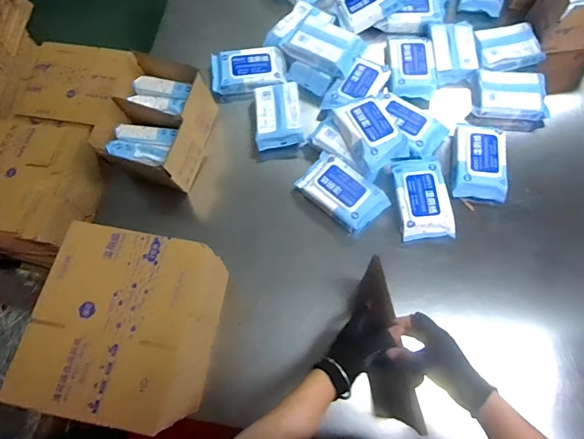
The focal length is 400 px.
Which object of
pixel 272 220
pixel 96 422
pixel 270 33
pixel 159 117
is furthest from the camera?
pixel 270 33

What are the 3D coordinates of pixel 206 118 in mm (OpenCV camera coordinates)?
(-193, -227, 913)

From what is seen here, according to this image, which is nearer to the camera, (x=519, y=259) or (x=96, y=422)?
(x=96, y=422)

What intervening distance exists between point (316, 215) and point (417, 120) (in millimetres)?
312

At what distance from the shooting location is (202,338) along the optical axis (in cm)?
70.3

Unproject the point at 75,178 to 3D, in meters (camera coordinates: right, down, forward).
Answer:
(-0.487, -0.092, 0.911)

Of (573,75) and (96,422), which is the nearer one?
(96,422)

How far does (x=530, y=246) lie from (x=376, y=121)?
41.7 centimetres

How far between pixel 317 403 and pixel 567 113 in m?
0.912

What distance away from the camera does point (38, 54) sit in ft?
3.303

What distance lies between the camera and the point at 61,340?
550 mm

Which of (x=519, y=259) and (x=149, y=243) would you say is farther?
(x=519, y=259)

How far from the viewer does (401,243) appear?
33.57 inches

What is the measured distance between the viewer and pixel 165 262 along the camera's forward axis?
0.587m

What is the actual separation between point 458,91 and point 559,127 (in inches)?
9.97

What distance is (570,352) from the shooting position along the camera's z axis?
2.596 feet

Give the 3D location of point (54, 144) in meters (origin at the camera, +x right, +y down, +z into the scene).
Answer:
(-0.530, -0.166, 0.901)

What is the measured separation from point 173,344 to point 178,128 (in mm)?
417

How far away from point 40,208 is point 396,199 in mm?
743

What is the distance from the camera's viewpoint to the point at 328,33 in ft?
3.060

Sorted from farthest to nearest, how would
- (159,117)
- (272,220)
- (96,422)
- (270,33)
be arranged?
1. (270,33)
2. (272,220)
3. (159,117)
4. (96,422)

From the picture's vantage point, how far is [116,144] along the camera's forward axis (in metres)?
0.809

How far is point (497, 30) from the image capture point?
0.988m
